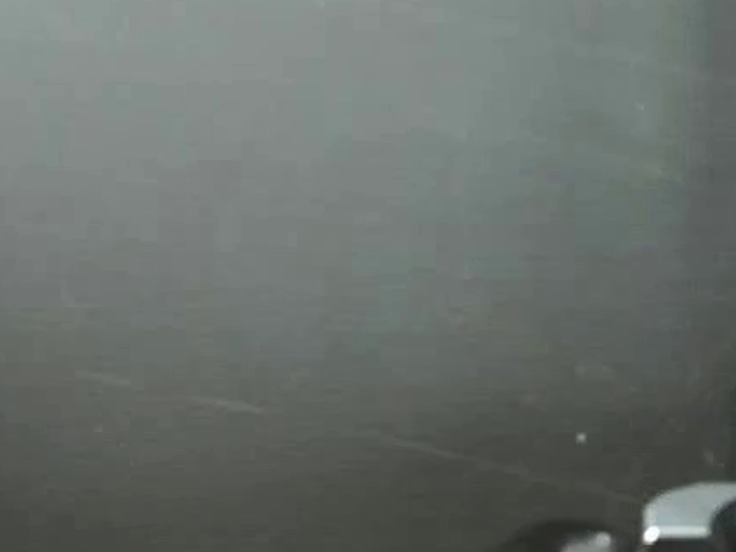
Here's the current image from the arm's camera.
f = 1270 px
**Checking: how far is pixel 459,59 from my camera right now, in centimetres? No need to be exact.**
19 centimetres.

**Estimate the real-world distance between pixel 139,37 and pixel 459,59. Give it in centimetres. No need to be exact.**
5 centimetres.

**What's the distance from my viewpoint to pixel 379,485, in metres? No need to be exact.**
0.21 metres.

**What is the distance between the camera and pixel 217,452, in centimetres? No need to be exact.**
21 centimetres.

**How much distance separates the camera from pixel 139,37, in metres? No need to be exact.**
0.20 metres.

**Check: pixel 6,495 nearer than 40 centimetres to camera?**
Yes.

